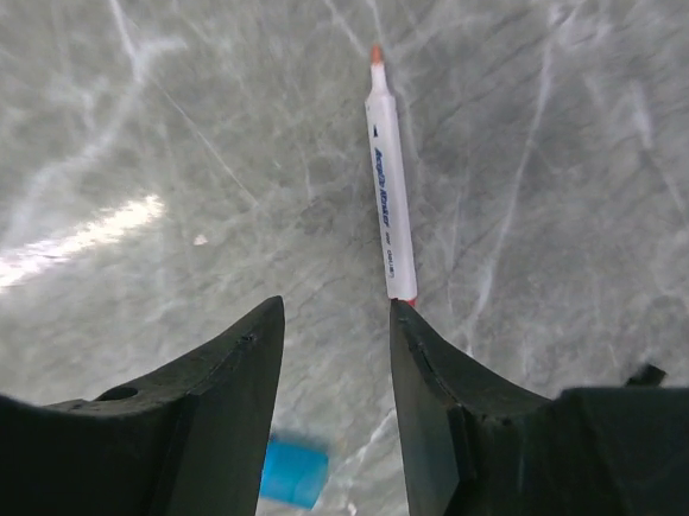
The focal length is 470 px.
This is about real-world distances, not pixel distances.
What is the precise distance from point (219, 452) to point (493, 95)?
0.182 meters

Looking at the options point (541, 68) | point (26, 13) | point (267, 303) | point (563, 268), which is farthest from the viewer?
point (563, 268)

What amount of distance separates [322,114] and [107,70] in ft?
0.279

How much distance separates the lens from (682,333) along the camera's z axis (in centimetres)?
24.0

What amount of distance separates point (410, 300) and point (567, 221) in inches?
3.33

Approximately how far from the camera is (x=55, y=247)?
0.190 metres

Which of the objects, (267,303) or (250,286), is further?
(250,286)

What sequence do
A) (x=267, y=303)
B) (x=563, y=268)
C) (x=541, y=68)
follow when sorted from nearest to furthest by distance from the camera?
(x=267, y=303)
(x=541, y=68)
(x=563, y=268)

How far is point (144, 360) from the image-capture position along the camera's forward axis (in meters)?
0.205

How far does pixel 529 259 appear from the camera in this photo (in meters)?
0.220

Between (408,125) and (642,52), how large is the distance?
0.374ft

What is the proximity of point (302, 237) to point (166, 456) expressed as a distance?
0.487 feet

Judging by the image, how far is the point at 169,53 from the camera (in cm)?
18.1

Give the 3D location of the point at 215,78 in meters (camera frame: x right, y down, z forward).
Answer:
(-0.051, -0.072, 0.185)

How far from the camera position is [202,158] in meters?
0.191

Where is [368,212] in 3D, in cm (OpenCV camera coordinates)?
(1.1, -2.0, 20.5)

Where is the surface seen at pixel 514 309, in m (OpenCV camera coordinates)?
(0.082, 0.025, 0.224)

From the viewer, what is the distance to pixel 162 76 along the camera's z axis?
18.3 cm

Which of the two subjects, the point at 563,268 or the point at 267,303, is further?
the point at 563,268

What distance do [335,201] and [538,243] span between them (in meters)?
0.099

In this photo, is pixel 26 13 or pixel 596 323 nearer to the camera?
pixel 26 13

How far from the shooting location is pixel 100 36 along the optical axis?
0.580 feet

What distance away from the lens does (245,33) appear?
0.184 m
